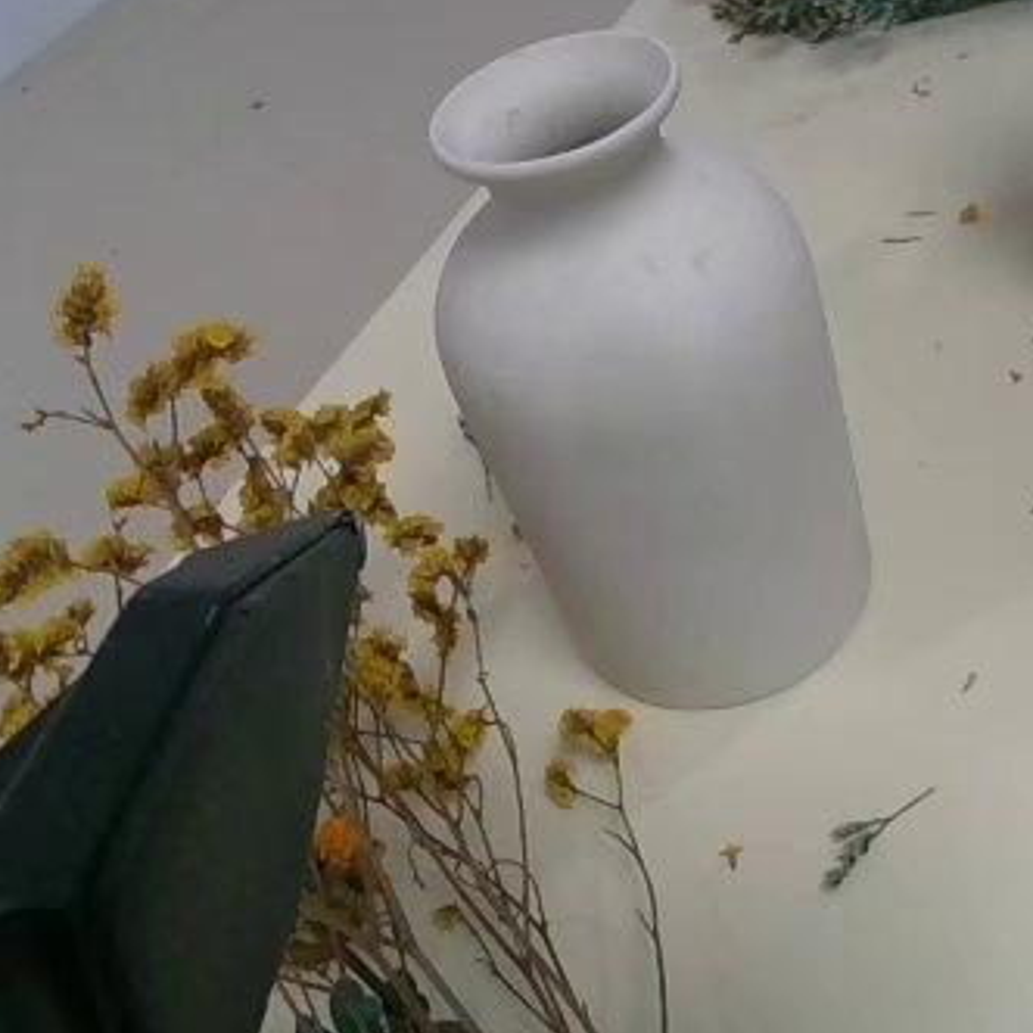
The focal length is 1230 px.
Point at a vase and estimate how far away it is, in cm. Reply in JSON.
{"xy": [633, 337], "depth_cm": 21.7}
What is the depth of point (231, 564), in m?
0.08
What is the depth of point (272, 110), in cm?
56.8
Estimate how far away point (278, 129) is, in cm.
55.1
